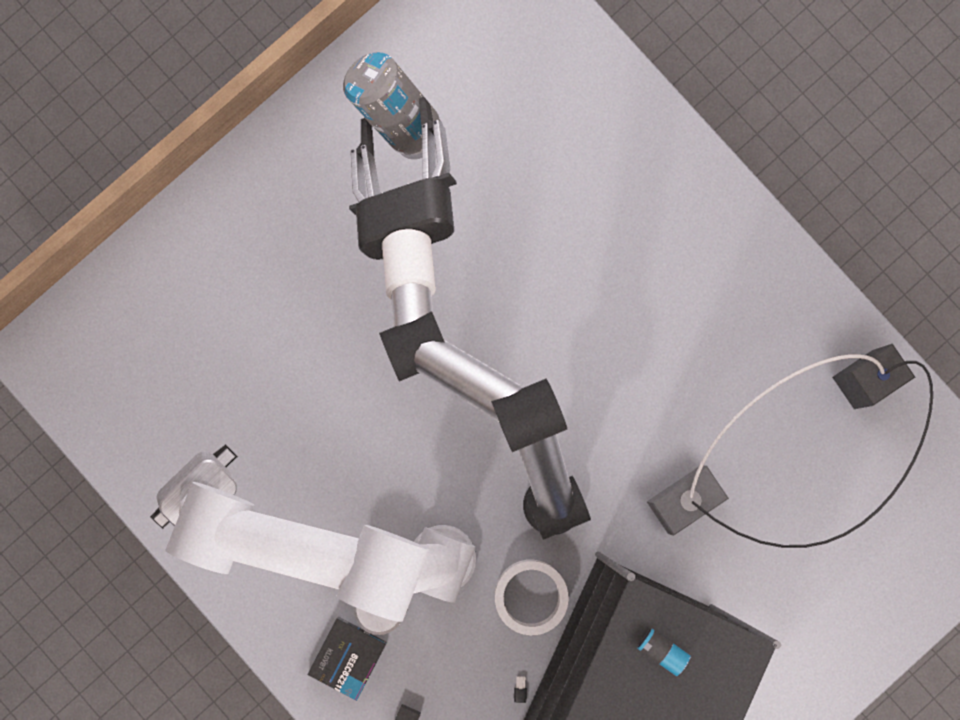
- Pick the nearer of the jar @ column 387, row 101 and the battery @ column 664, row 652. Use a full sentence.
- When the jar @ column 387, row 101 and the battery @ column 664, row 652 are compared by distance to the camera, the closer is the battery.
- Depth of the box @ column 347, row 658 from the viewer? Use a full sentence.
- The box @ column 347, row 658 has a depth from the camera of 2.12 meters.
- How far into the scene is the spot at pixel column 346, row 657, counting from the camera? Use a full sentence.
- The camera is separated from the spot at pixel column 346, row 657 by 2.12 meters.
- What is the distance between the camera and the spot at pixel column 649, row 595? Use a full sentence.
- The range from the camera to the spot at pixel column 649, row 595 is 1.67 meters.
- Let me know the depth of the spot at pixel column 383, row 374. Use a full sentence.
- The camera sees the spot at pixel column 383, row 374 at a depth of 2.18 meters.
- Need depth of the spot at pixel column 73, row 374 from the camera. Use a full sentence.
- The depth of the spot at pixel column 73, row 374 is 2.18 meters.
